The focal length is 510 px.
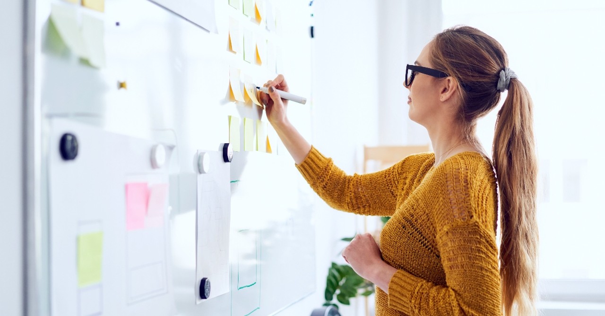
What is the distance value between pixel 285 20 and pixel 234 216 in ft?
2.24

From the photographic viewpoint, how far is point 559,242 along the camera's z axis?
115 inches

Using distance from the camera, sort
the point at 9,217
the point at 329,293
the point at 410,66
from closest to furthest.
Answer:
the point at 9,217 → the point at 410,66 → the point at 329,293

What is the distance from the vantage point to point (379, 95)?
10.1 ft

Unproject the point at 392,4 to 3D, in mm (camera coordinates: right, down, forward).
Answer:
(533, -916, 3041)

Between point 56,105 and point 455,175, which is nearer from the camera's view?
point 56,105

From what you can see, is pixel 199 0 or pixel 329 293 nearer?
pixel 199 0

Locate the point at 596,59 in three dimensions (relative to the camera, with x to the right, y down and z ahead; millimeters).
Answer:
(1660, -555, 2885)

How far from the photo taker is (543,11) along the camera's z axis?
294 cm

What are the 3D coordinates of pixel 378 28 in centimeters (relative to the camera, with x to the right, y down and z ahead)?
(45, -78, 306)

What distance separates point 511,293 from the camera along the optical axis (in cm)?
112

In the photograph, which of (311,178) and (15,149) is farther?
(311,178)

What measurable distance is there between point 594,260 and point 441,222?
94.0 inches

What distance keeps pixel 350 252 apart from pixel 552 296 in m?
2.26

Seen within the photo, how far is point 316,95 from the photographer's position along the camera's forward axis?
2.03 meters

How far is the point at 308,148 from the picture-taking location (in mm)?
1380

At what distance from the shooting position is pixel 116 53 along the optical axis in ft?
2.54

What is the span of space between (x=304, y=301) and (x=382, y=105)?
1590 mm

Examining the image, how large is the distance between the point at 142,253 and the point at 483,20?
271cm

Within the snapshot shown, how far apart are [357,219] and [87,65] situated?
2198 mm

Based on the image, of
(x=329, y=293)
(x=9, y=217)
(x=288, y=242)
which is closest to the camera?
(x=9, y=217)

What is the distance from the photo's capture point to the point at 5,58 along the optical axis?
61 cm

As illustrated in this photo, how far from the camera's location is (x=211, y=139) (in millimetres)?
1063
